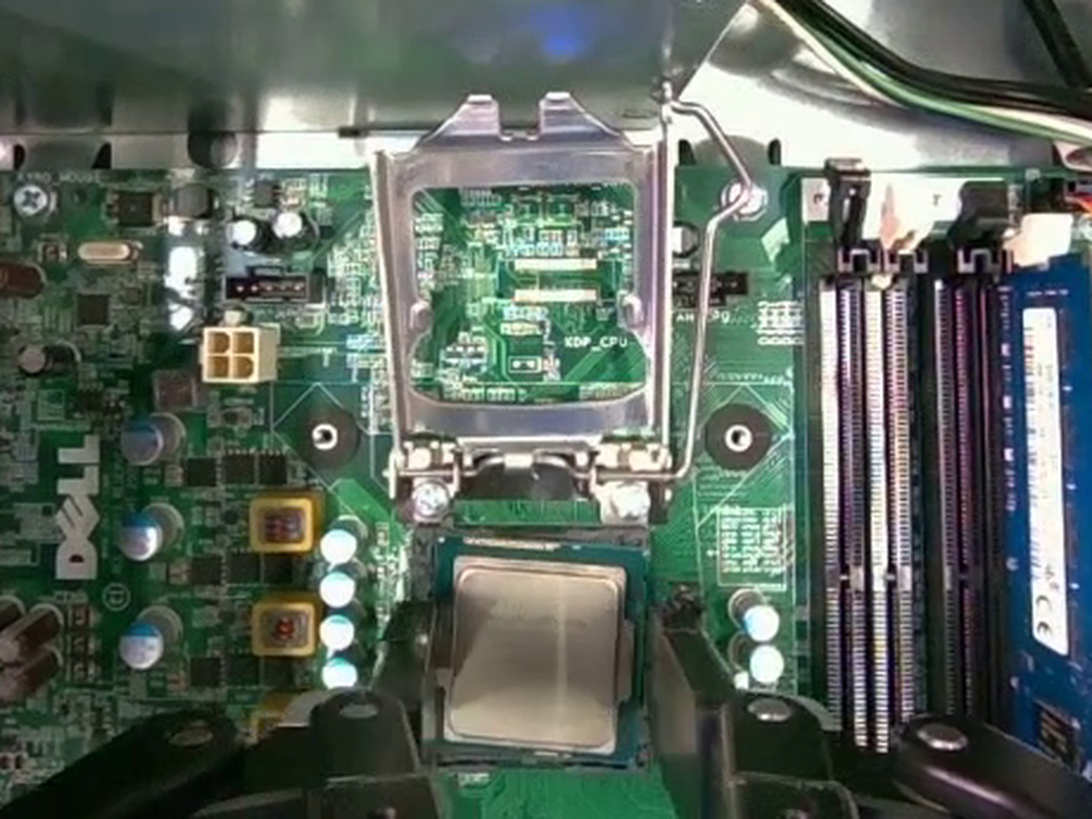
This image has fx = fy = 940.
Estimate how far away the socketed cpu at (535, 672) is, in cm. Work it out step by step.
Real span ≈ 3.9 cm
Opposite edges: (533, 763), (539, 540)
Span in the image = √((539 - 533)² + (763 - 540)²) = 223 px
Distance = focal length × real span / span in the image = 940 × 3.9 / 223 = 16.4 cm
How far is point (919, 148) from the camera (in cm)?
18.0
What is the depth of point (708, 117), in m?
0.149
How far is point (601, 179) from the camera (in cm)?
15.2
